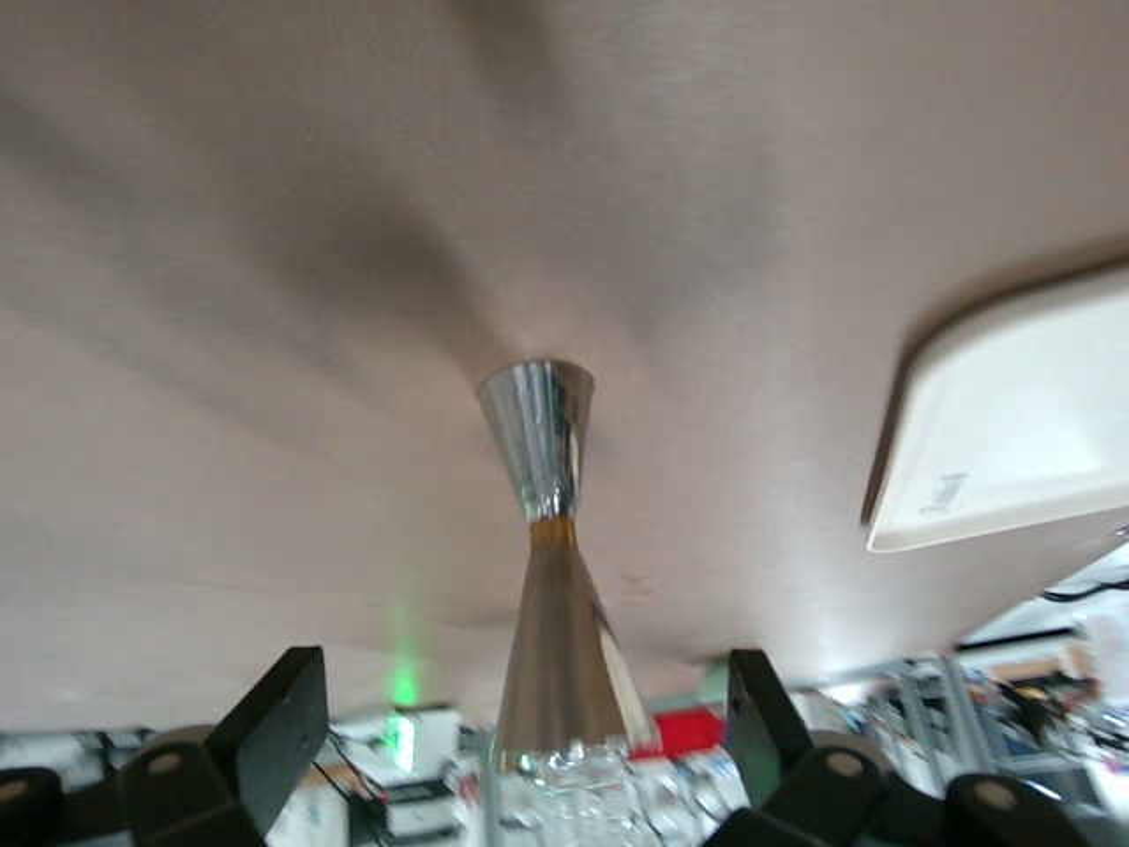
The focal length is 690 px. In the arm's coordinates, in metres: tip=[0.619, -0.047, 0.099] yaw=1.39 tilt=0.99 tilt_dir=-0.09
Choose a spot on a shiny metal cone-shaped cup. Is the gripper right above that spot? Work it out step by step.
Shiny metal cone-shaped cup: at (570, 689)
Going straight down, the gripper lands at: (527, 689)
Error right in the picture ≈ 0.011 m
Error up in the picture ≈ 0.008 m
Picture right, in the arm's axes = (cos(yaw), sin(yaw)) = (cos(1.39), sin(1.39)) = (0.180, 0.984)
Picture up, in the arm's axes = (-sin(yaw), cos(yaw)) = (-0.984, 0.180)
Move = error right * picture right + error up * picture up = 0.011 * (0.180, 0.984) + 0.008 * (-0.984, 0.180) = (-0.006, 0.012) m
Target = tip + move = (0.619, -0.047) + (-0.006, 0.012) = (0.613, -0.035) m
Distance to move = sqrt((-0.006)^2 + 0.012^2) = 0.013 m
Lined up (within 0.02 m)? 0.013 < 0.02, so yes
